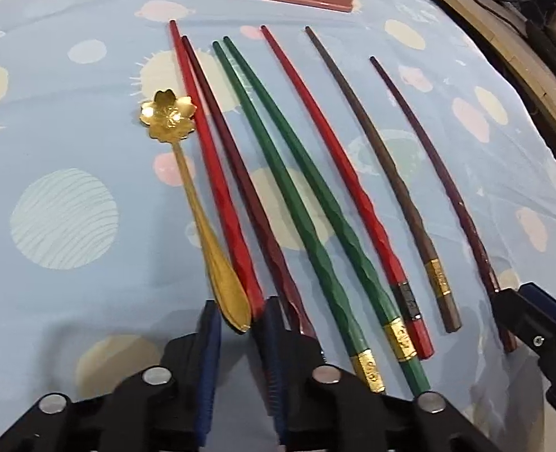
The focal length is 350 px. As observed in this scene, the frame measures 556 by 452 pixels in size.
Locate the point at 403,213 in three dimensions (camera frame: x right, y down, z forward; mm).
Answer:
(70, -7, 185)

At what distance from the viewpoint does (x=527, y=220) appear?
0.23 m

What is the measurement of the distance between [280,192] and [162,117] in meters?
0.07

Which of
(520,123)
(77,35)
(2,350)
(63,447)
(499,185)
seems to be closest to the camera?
(63,447)

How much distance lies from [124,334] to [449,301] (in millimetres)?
154

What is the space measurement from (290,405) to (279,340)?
0.03 m

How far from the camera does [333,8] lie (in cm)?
28.5

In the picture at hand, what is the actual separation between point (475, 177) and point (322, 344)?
0.596 feet

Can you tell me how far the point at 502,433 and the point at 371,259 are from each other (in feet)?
0.45

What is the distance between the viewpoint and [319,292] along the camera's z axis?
14.7 centimetres

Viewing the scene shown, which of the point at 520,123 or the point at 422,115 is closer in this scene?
the point at 422,115

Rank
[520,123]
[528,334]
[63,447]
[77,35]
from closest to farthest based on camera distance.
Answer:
[63,447], [528,334], [77,35], [520,123]

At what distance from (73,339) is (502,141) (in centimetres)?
36.0

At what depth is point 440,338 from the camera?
0.512ft

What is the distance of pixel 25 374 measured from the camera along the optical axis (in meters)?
0.09

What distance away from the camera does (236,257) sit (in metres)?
0.14

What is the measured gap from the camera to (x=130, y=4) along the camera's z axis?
202mm

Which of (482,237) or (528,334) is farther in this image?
(482,237)

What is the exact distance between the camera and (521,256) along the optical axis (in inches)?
8.28

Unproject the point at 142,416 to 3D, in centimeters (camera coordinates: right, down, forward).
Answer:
(-2.7, 4.0, 6.0)

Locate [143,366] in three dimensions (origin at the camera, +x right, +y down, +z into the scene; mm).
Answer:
(-47, 51, 111)

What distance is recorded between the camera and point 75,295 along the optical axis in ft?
0.37

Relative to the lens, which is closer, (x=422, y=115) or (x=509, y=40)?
(x=422, y=115)
